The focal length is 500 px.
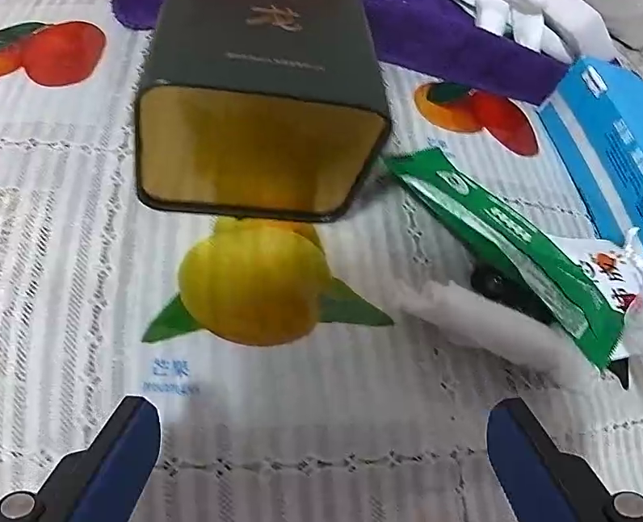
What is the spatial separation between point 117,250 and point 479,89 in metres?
0.23

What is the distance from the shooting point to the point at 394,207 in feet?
0.69

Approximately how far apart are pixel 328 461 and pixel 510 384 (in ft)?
0.27

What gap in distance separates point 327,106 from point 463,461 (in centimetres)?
12.6

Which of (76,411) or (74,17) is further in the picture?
(74,17)

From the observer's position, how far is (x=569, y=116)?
26.2 centimetres

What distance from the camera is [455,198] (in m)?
0.20

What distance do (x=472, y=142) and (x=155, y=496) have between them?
22.3 cm

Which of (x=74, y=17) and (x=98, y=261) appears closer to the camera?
(x=98, y=261)

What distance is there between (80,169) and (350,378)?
129 mm

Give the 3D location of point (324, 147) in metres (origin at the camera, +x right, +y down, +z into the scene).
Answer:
(0.001, -0.037, 0.157)

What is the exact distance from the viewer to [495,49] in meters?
0.26

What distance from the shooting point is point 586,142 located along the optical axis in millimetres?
250

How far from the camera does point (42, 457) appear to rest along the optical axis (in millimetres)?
121

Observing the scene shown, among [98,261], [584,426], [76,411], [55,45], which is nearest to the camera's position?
[76,411]

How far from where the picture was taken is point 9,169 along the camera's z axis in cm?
16.5

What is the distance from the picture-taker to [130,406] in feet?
0.34

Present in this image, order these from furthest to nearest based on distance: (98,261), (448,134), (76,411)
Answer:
(448,134)
(98,261)
(76,411)

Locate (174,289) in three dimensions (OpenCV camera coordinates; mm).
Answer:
(-50, 9, 162)

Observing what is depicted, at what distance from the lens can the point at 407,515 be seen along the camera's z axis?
0.14 m

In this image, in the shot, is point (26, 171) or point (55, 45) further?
point (55, 45)

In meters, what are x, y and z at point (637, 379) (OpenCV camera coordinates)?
(0.155, 0.057, 0.202)

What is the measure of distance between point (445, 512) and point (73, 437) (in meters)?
0.12
